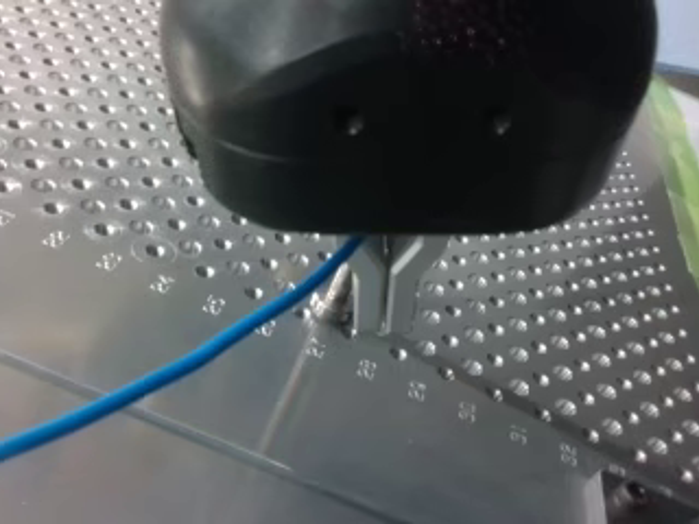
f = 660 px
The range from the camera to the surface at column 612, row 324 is 32 centimetres.
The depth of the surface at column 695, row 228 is 45 centimetres.
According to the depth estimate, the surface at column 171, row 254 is 25 centimetres from the camera.
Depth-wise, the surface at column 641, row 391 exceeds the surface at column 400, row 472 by 8 centimetres.
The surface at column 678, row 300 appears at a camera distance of 36 centimetres.
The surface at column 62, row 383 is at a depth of 19 centimetres.
